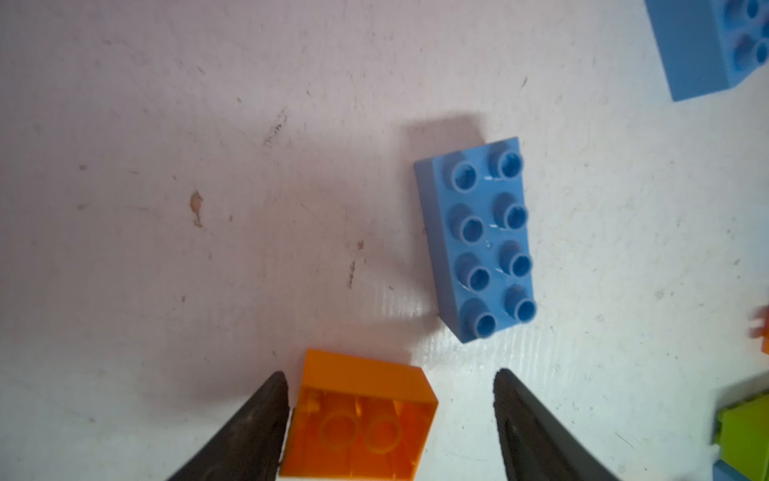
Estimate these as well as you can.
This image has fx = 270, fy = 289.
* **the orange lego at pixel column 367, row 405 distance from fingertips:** 0.3 inches
